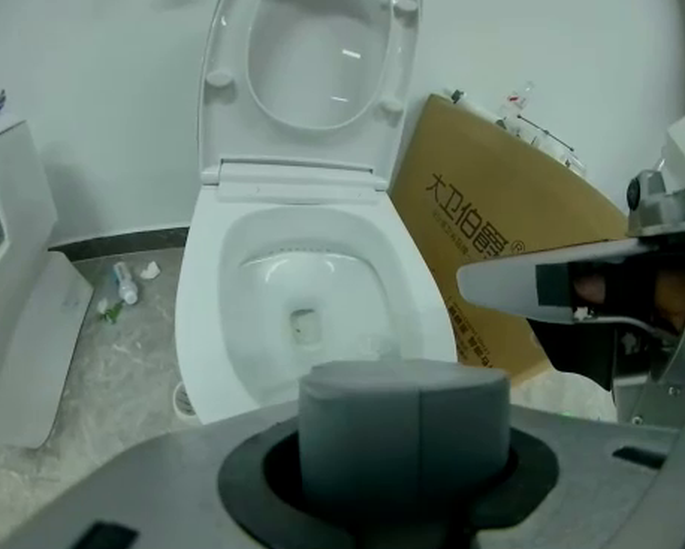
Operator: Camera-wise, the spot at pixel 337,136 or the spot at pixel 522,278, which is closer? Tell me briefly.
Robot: the spot at pixel 522,278
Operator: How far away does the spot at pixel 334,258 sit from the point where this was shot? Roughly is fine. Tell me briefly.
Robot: It's about 20 in away.
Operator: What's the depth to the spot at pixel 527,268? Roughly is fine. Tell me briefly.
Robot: 3 in from the camera.
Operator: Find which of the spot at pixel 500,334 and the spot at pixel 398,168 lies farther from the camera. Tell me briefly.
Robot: The spot at pixel 398,168 is further.
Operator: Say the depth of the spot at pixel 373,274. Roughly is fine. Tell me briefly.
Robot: It's roughly 18 in from the lens.
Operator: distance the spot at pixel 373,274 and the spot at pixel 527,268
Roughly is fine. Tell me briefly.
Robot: About 15 in, straight-line.
